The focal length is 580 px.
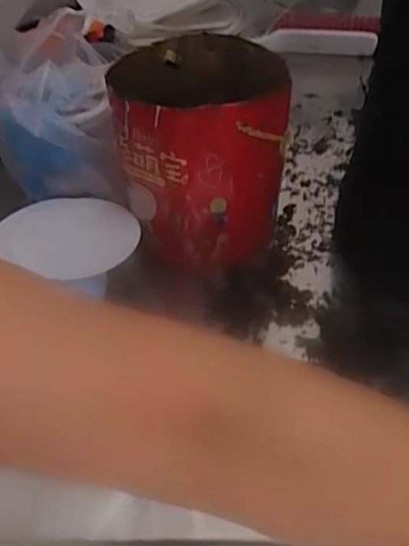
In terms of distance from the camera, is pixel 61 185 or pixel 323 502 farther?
pixel 61 185

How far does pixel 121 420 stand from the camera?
0.710 feet

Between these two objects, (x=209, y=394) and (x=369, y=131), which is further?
(x=369, y=131)

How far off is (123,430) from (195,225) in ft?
1.173

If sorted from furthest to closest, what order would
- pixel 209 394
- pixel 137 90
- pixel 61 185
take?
pixel 61 185 → pixel 137 90 → pixel 209 394

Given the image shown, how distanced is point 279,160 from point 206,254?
0.119 meters

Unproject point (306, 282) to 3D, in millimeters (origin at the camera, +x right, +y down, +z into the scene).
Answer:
(101, 9, 582)

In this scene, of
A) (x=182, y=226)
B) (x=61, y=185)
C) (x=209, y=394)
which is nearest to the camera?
(x=209, y=394)

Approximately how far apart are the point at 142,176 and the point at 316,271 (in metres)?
0.200

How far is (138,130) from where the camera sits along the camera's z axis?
499 mm

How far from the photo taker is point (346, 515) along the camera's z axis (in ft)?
0.744

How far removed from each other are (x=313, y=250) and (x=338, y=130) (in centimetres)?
22.5

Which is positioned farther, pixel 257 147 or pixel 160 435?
pixel 257 147

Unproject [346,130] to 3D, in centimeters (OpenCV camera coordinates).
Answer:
(18.8, -18.9, 75.7)

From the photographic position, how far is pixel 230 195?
0.537 meters

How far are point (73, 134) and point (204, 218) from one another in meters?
0.148

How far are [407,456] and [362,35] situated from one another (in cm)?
83.0

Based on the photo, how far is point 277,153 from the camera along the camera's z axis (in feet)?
1.757

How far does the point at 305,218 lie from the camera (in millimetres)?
655

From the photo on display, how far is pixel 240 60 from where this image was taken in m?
0.584

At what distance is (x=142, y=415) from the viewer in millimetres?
216

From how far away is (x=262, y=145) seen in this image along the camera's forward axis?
1.682ft

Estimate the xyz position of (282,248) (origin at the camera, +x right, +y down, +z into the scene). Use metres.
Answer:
(0.082, -0.026, 0.619)
